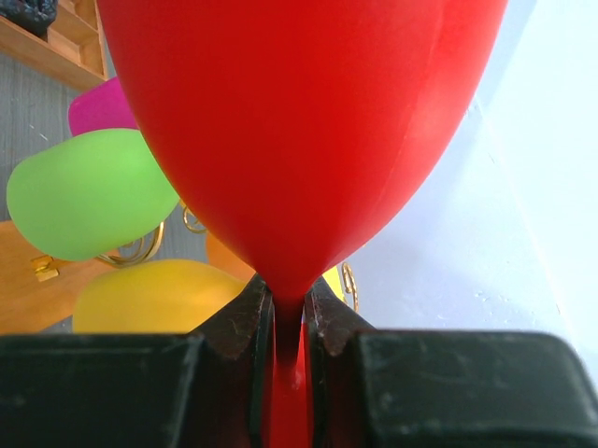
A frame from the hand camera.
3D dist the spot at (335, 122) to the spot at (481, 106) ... 84.2 centimeters
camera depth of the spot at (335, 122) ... 6.6 centimeters
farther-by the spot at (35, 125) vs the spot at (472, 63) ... 39.8 centimeters
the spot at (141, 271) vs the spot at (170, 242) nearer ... The spot at (141, 271)
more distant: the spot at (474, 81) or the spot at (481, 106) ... The spot at (481, 106)
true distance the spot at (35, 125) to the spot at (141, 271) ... 35.2 centimeters
